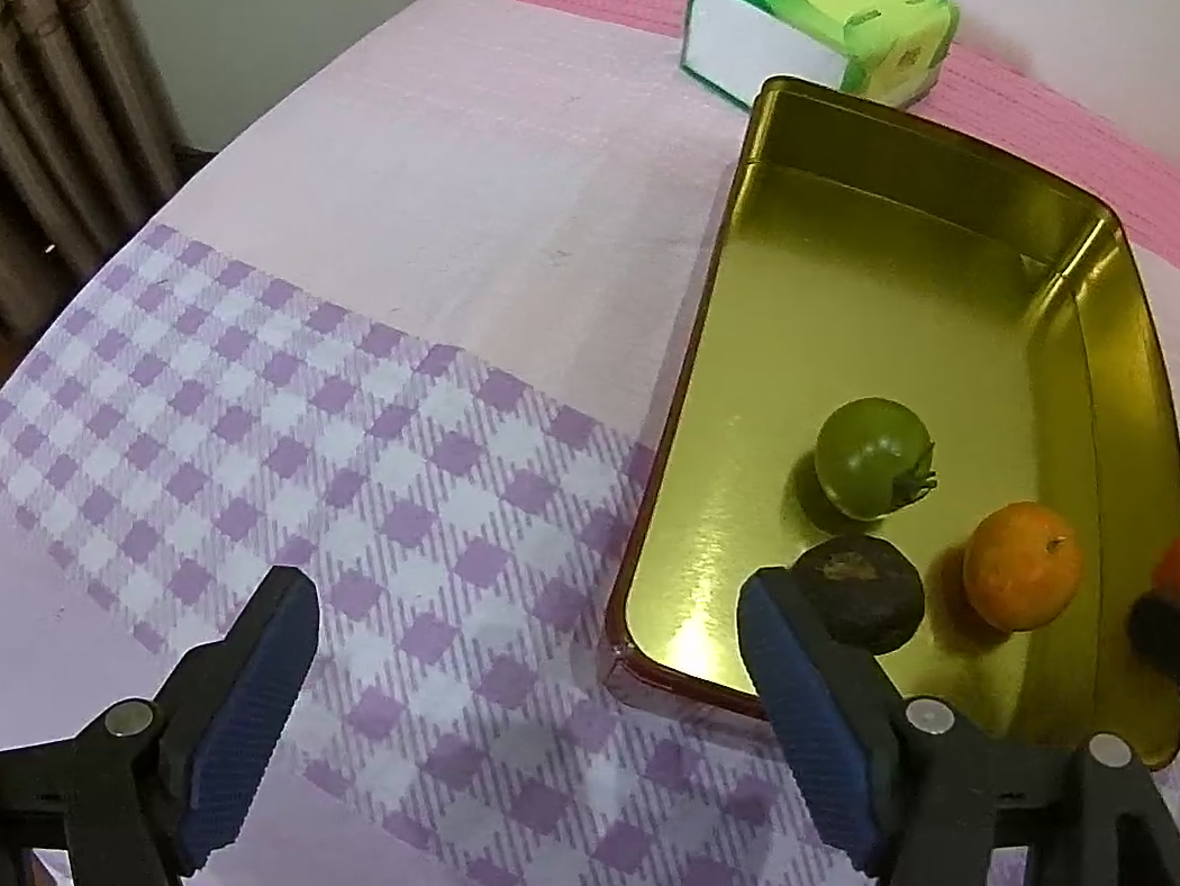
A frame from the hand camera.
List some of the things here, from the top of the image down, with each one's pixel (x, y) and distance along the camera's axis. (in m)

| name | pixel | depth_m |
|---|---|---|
| green tomato | [873, 455] | 0.180 |
| orange fruit | [1023, 564] | 0.159 |
| dark avocado | [868, 595] | 0.160 |

